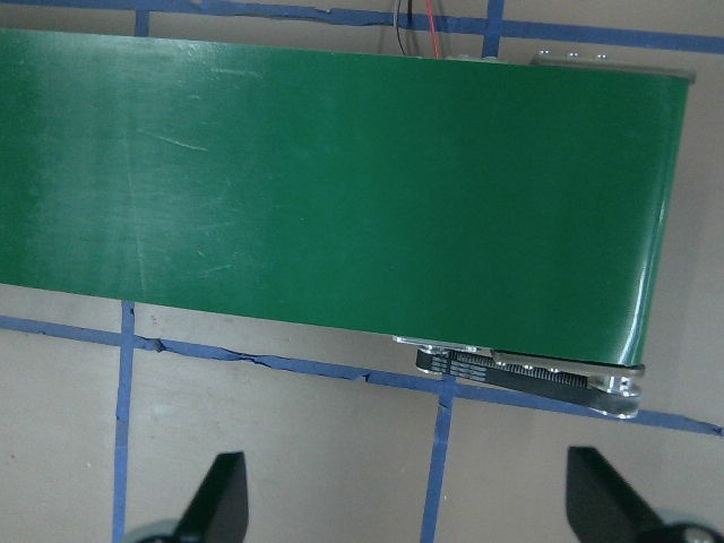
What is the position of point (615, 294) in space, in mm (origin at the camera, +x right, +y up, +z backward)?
(130, -13, -273)

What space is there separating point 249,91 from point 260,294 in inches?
4.40

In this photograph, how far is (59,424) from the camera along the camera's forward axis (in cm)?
40.7

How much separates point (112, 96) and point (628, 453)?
394 mm

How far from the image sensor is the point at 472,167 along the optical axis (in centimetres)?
27.5

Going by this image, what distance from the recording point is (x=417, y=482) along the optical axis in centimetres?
37.5

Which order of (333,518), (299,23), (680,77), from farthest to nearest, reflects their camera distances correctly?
(333,518) > (299,23) > (680,77)

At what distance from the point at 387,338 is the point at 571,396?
12.7 cm

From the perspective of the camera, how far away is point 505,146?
0.893 ft

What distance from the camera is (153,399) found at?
39.4 cm

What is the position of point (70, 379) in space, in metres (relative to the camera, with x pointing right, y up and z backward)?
(-0.227, -0.084, -0.401)

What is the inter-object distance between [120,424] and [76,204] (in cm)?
18.5

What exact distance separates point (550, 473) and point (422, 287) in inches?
7.11

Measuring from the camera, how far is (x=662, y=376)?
13.55 inches

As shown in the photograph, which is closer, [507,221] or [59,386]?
[507,221]

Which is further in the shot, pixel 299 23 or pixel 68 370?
pixel 68 370

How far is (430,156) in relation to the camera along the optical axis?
0.277 m

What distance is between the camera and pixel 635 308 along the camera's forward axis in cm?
27.3

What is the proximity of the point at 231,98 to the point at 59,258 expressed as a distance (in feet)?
0.459

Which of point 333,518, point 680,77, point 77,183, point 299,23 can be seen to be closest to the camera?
point 680,77

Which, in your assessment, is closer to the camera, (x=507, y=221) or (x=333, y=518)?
(x=507, y=221)

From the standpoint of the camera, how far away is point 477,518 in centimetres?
37.2

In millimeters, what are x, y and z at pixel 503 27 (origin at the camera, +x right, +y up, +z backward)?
(87, 154, -331)
